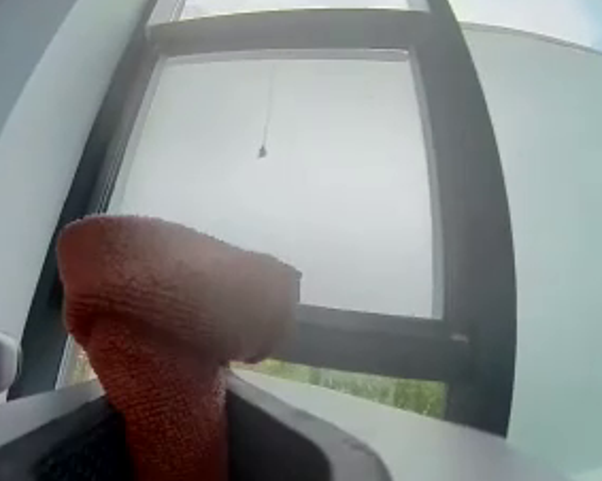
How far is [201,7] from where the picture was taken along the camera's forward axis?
3.368 ft

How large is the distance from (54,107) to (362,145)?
748mm

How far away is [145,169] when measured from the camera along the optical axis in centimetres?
77.9

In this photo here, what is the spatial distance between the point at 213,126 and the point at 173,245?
32.71 inches

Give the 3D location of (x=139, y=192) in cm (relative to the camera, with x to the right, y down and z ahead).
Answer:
(-41.3, -12.3, 75.5)

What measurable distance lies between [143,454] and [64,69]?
0.829 meters

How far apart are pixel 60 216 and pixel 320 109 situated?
725 mm

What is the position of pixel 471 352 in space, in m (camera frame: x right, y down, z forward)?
(0.316, 0.200, 0.592)

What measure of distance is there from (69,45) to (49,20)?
9.9 cm

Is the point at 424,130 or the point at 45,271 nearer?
the point at 45,271

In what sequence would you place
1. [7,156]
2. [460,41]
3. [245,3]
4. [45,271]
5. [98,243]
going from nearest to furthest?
[98,243]
[7,156]
[45,271]
[460,41]
[245,3]

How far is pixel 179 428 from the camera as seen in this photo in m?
0.074

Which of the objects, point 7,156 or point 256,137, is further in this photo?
point 256,137

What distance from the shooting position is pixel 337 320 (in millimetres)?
622

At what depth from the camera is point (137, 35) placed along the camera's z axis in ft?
2.701

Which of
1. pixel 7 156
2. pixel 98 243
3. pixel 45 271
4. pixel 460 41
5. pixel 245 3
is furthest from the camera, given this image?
pixel 245 3

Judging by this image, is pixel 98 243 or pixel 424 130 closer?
pixel 98 243

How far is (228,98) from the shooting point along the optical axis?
85.3 cm

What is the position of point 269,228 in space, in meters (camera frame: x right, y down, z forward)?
(-0.070, -0.026, 0.733)

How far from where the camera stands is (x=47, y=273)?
570mm

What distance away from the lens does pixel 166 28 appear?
0.843 m

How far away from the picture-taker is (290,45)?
855mm

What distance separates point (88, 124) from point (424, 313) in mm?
908
